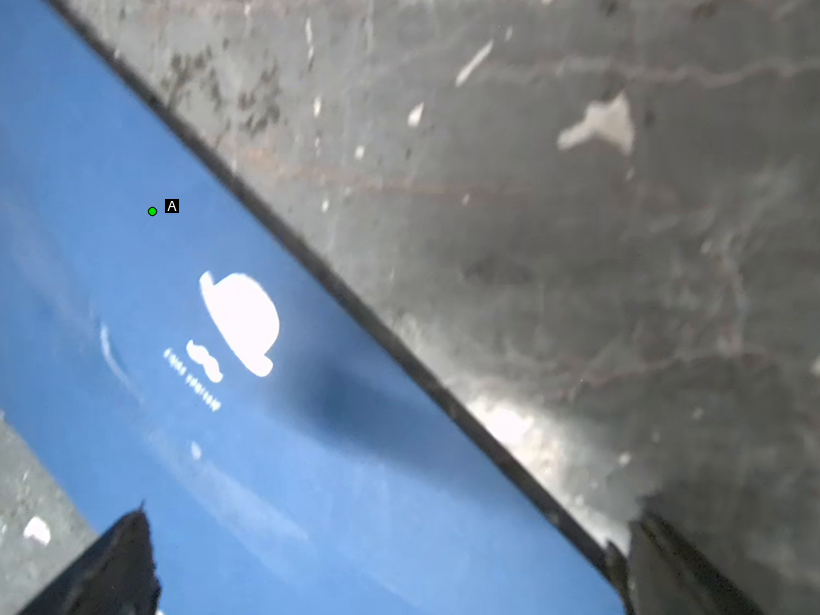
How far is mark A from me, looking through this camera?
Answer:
~12.5 centimetres
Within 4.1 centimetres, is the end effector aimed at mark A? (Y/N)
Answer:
N
